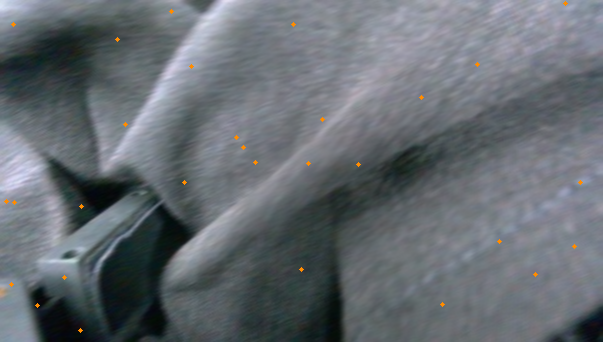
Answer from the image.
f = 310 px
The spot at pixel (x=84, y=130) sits 101 mm from the camera.
